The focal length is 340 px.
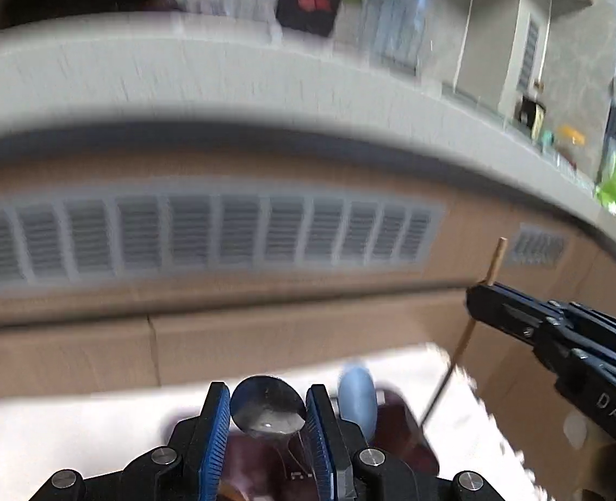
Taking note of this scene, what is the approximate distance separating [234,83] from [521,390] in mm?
963

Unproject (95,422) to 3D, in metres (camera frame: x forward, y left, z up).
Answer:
(0.243, 0.203, -0.161)

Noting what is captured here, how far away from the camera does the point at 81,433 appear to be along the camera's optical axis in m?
0.227

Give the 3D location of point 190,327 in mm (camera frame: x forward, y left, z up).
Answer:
(285, 107, -69)

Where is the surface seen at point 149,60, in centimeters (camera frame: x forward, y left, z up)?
(14.7, 8.1, 10.8)

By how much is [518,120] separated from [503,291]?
38.23 inches

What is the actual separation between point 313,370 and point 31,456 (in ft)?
1.086

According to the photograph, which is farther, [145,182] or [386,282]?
[386,282]

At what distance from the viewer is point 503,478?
288mm

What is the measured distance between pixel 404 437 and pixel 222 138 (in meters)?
0.260

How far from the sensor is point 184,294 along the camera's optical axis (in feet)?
0.857

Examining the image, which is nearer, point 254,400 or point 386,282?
point 254,400

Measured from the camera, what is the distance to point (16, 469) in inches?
6.40

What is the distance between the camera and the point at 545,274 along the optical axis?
0.595 m

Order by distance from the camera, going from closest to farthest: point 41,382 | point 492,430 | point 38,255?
point 38,255
point 41,382
point 492,430

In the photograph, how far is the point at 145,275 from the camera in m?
0.237

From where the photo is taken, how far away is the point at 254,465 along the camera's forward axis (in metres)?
0.213

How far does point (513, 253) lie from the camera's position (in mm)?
471

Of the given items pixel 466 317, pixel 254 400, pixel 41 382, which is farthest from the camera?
pixel 466 317

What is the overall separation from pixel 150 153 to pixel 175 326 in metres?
0.158

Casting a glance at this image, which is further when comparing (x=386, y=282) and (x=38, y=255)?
(x=386, y=282)

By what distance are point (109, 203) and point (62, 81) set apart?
0.093 meters

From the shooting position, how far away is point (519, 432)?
70.9 cm
